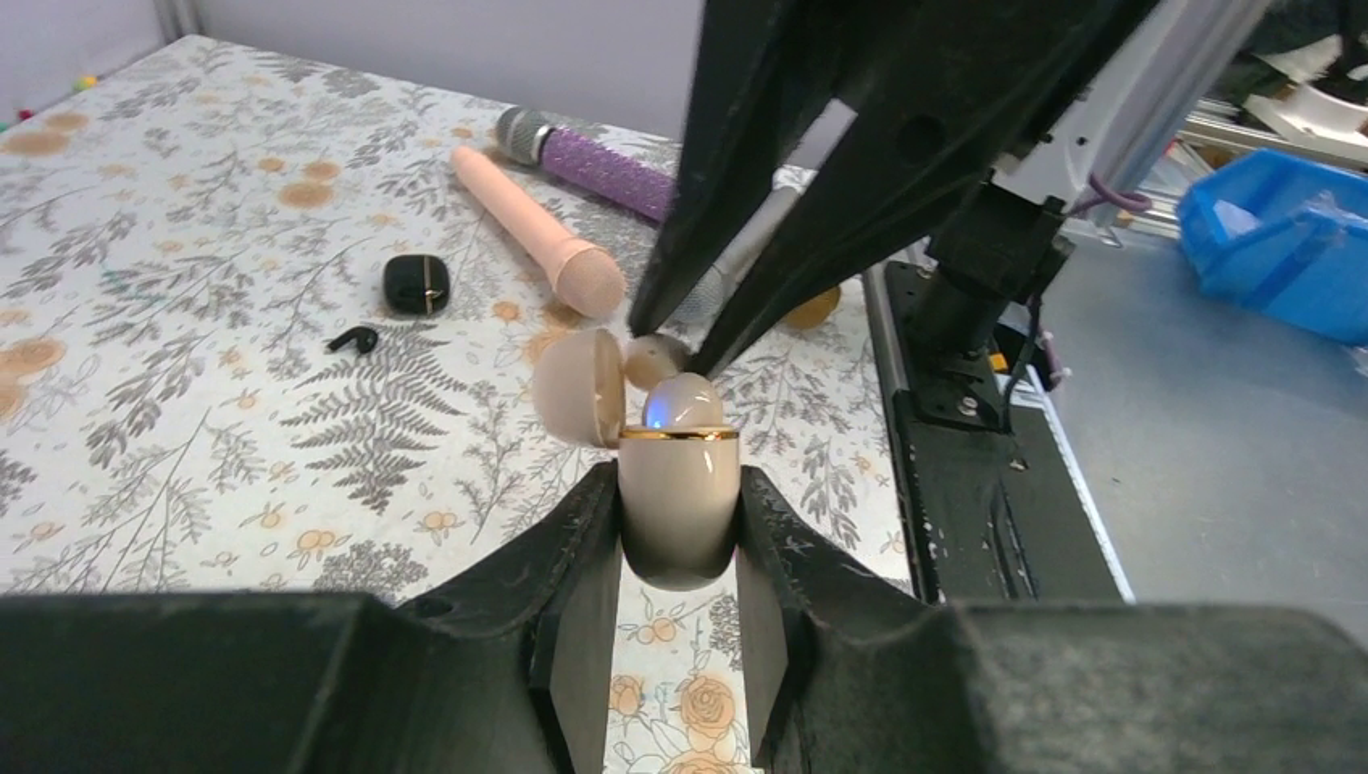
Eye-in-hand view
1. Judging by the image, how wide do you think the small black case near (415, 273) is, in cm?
4.3 cm
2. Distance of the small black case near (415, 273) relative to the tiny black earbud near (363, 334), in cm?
6.1 cm
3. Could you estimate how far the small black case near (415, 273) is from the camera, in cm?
47.9 cm
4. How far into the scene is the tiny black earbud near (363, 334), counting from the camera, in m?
0.442 m
